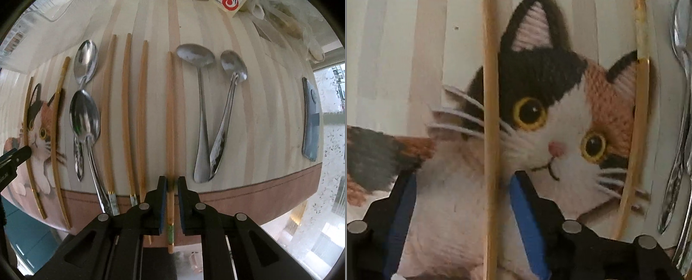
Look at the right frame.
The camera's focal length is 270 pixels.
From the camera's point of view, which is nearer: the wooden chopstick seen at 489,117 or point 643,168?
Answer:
Should be the wooden chopstick seen at 489,117.
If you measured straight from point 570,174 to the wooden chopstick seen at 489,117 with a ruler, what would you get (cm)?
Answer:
roughly 5.2 cm
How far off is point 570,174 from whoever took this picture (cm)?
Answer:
The depth is 13.7 cm.
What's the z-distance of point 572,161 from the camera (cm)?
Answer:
It's about 13.6 cm away.
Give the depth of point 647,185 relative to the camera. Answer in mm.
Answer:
148 mm from the camera.
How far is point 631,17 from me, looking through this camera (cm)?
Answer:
That's 13.6 cm.
